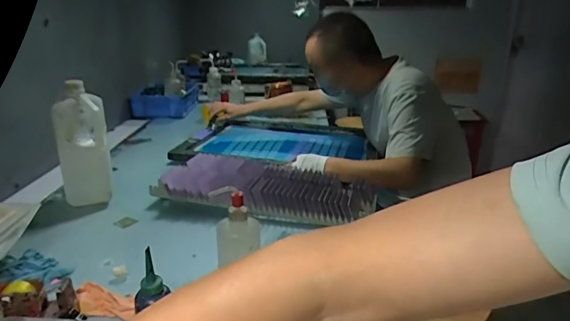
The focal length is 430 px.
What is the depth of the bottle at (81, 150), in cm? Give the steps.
Edge pixels: (73, 79), (92, 204)
Physical size ≈ 31.5 cm
Apparent size = sqrt((92 - 73)^2 + (204 - 79)^2) = 126 px
Distance from the camera = focal length * physical size / apparent size = 430 * 31.5 / 126 = 107.5 cm
